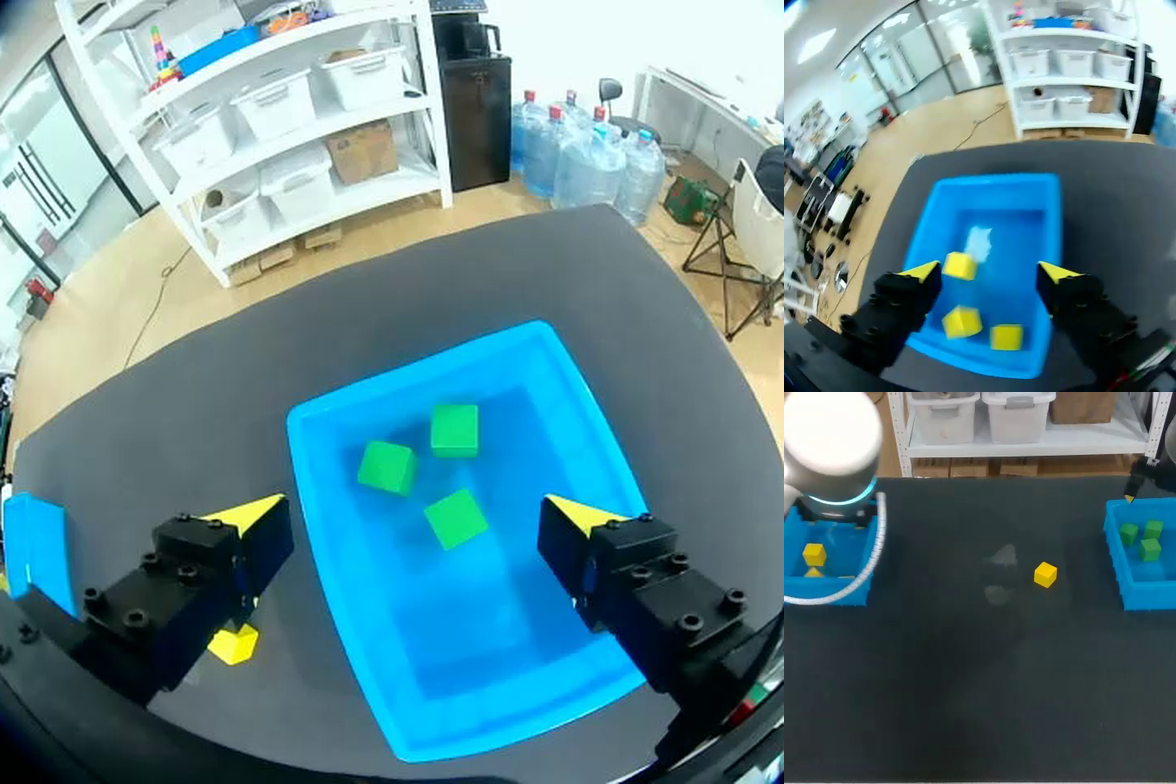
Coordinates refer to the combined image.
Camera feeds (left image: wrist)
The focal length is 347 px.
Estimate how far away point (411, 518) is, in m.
0.23
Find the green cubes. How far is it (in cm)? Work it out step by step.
Position in the image: (457, 518)
Edges: (433, 532), (479, 506)
Apparent size = sqrt((479 - 433)^2 + (532 - 506)^2) = 53 px
Physical size ≈ 3.1 cm
Distance = focal length * physical size / apparent size = 347 * 3.1 / 53 = 20.3 cm
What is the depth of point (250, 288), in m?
1.40
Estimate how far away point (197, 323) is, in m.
1.36
